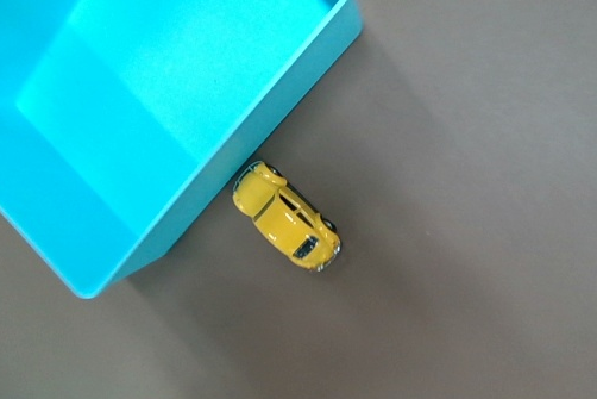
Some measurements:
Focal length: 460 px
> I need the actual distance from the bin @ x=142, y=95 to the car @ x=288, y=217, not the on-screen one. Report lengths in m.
approx 0.192 metres
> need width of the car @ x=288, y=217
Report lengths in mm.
I'd say 49 millimetres.
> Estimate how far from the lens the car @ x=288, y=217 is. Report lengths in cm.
The depth is 39.3 centimetres.
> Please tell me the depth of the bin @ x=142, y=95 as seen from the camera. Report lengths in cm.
Depth: 43.8 centimetres.
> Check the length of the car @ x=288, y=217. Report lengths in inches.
Approximately 4.3 inches.
